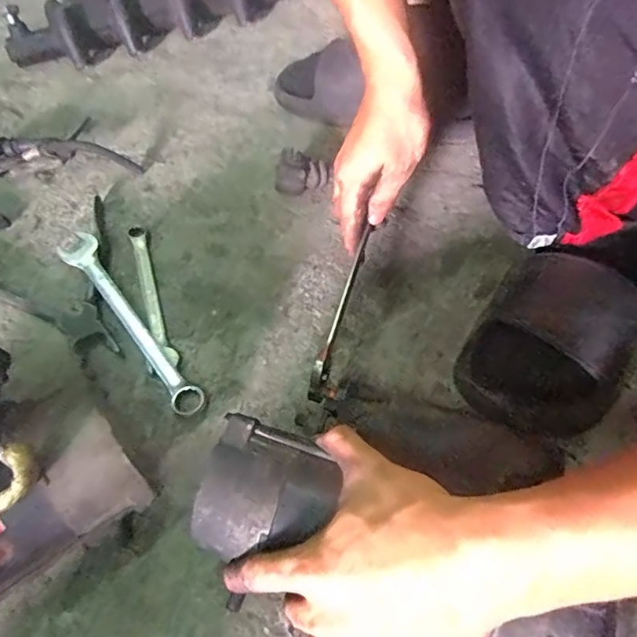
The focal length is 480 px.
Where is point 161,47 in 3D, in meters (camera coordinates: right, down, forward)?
(-0.216, -0.374, 0.658)

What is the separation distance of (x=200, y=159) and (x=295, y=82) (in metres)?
0.152

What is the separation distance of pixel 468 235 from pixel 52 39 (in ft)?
1.928

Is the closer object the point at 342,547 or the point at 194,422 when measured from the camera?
the point at 342,547

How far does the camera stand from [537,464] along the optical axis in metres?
0.312

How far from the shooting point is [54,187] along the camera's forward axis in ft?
1.742

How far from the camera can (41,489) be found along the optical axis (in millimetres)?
287

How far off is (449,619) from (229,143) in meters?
0.522

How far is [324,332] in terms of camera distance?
448 mm

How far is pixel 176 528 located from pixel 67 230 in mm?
329

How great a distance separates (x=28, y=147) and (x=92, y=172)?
2.63 inches

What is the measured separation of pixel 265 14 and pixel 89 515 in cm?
69.6

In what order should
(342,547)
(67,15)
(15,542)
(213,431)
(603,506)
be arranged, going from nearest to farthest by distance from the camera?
1. (603,506)
2. (342,547)
3. (15,542)
4. (213,431)
5. (67,15)

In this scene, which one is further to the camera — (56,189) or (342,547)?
(56,189)

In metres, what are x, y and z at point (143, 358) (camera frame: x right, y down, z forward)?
(-0.157, 0.036, 0.425)

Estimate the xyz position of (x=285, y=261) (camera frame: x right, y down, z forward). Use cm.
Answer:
(-3.4, -5.8, 48.8)

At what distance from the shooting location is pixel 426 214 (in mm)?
523

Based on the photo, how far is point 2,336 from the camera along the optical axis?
43.1cm

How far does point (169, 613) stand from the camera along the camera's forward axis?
33.1 cm

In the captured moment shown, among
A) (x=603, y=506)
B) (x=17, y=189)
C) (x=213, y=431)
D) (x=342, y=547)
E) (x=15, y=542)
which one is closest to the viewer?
(x=603, y=506)

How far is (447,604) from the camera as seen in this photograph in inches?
8.42

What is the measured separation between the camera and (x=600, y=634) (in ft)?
0.763
